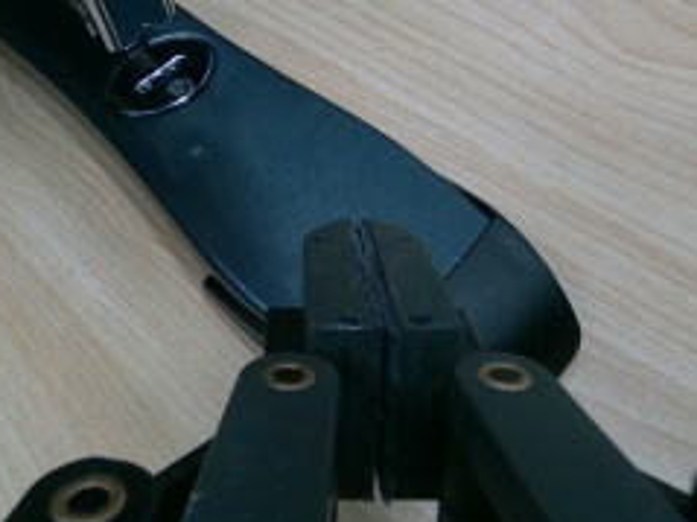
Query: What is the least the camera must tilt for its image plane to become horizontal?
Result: approx. 29 deg
